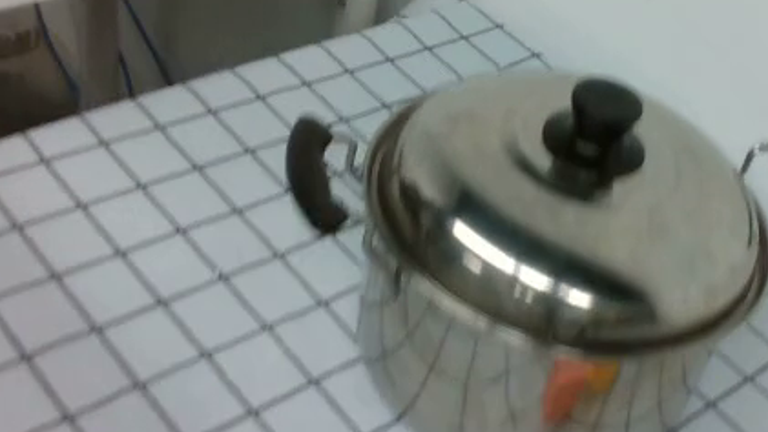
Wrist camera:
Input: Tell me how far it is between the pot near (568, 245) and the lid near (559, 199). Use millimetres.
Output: 30 millimetres
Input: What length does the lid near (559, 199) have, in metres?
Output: 0.201 metres
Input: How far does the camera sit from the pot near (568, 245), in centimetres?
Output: 53.8 centimetres
